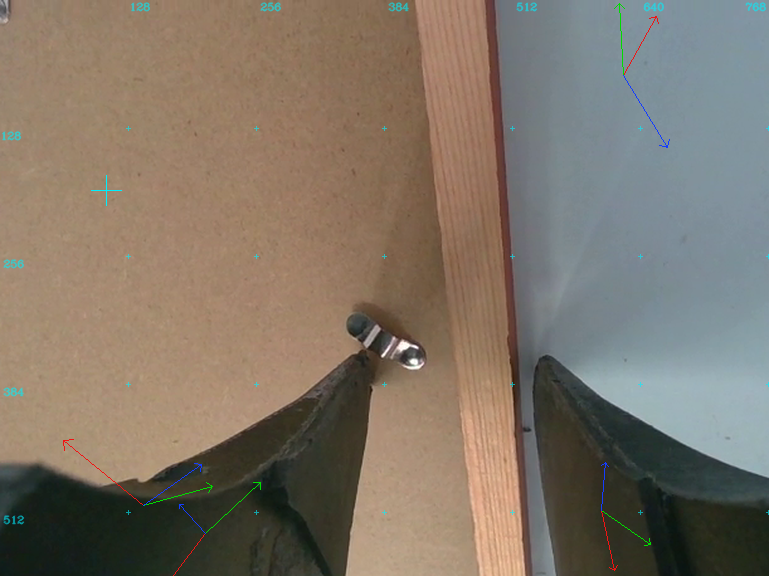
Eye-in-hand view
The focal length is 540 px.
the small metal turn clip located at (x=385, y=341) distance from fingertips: 1.9cm
